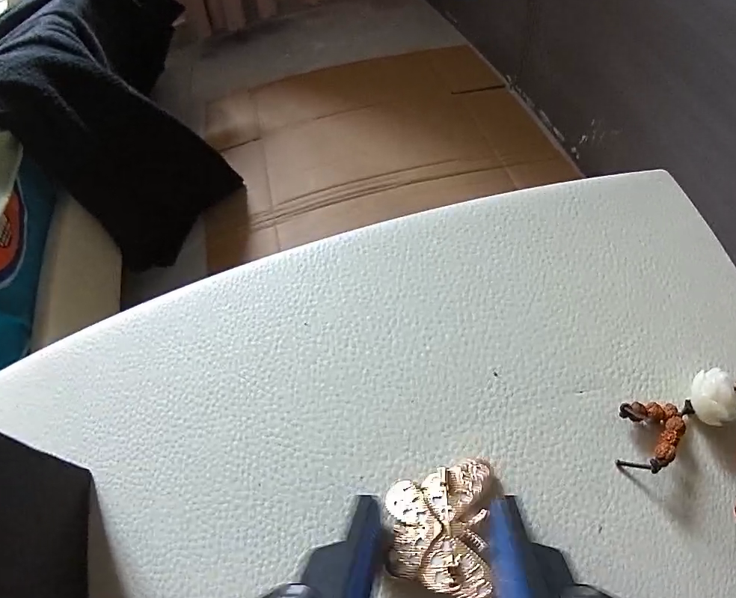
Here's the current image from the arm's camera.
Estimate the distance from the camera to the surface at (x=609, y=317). 14 centimeters
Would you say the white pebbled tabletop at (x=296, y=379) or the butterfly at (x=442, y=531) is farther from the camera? the white pebbled tabletop
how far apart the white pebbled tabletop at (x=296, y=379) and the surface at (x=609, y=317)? 10 centimeters
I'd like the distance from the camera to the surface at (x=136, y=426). 14 centimeters
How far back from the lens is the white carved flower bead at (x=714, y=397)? 11 centimeters
